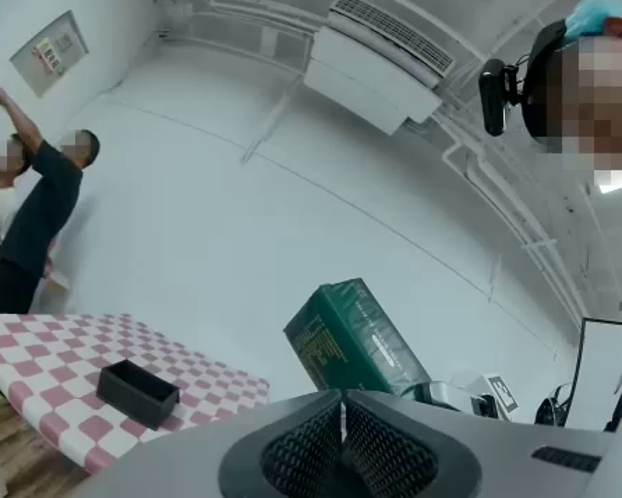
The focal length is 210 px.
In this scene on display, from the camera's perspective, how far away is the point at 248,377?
109.3 centimetres

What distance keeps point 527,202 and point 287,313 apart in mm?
2337

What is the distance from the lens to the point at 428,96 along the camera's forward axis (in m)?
1.184

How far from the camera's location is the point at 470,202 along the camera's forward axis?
6.066ft

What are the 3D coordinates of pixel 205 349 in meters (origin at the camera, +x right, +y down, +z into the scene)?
(-0.660, 0.587, 1.146)

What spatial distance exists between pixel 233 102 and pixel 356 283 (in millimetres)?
2031

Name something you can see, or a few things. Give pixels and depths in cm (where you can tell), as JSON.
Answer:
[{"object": "packet", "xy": [350, 342], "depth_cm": 14.8}, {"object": "container", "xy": [137, 392]}]

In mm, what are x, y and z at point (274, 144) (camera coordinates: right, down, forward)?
(-291, -800, 1577)

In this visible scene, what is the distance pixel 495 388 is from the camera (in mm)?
155

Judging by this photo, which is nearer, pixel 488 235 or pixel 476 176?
pixel 476 176

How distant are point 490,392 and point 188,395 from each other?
91.9 centimetres

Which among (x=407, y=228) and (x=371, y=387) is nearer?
(x=371, y=387)

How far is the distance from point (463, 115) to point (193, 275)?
2258 mm

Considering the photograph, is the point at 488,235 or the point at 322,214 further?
the point at 488,235

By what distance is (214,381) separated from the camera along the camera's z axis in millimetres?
850

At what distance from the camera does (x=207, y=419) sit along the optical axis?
541mm

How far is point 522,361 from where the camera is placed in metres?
1.533

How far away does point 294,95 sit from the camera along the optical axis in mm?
1752
